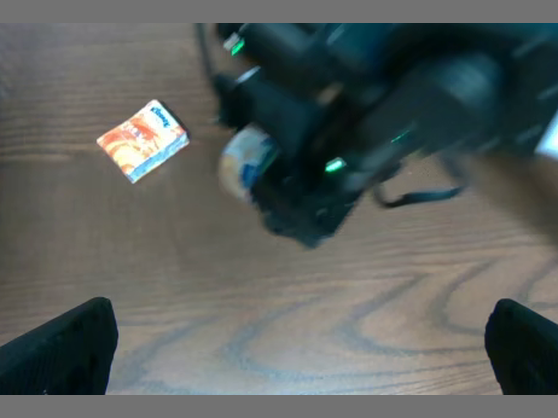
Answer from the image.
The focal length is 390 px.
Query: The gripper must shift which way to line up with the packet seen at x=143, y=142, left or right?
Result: Left for the packet seen at x=143, y=142.
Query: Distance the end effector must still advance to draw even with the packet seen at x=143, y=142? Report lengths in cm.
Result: Close to 29.4 centimeters.
